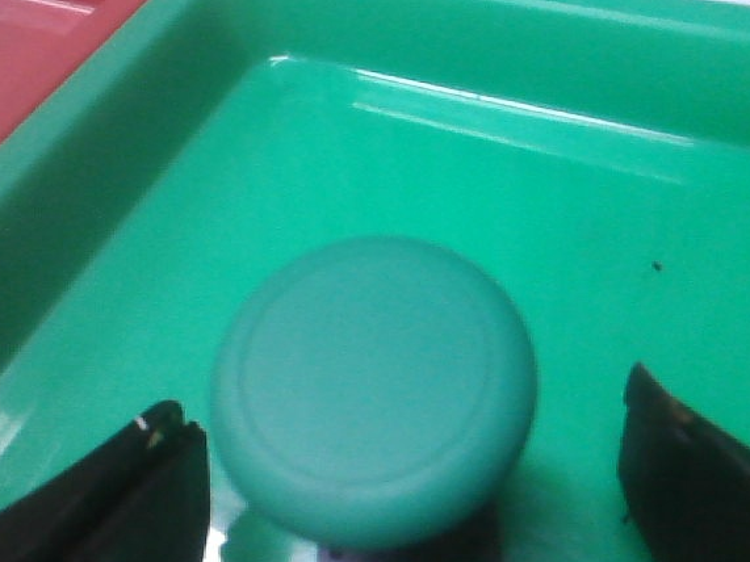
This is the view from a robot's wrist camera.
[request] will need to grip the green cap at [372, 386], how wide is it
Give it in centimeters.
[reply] 3.7 cm
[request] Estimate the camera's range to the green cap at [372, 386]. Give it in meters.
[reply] 0.072 m
